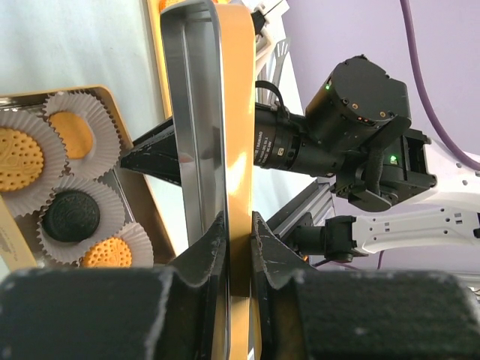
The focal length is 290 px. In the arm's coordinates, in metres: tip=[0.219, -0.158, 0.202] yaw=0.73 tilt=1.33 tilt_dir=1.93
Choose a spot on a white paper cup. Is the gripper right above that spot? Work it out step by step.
White paper cup: at (82, 104)
Where the gripper would land: (188, 222)
Offset right in the image ≈ -0.011 m
Offset up in the image ≈ 0.113 m
Image right, in the arm's axes = (cos(yaw), sin(yaw)) = (cos(0.73), sin(0.73)) = (0.745, 0.667)
Image up, in the arm's axes = (-sin(yaw), cos(yaw)) = (-0.667, 0.745)
Move = offset right × image right + offset up × image up = -0.011 × (0.745, 0.667) + 0.113 × (-0.667, 0.745) = (-0.084, 0.077) m
Goal = tip + move = (0.219, -0.158) + (-0.084, 0.077) = (0.135, -0.081) m
Distance to move = √((-0.084)² + 0.077²) = 0.114 m
Lined up (within 0.02 m)? 0.114 ≥ 0.02, so no
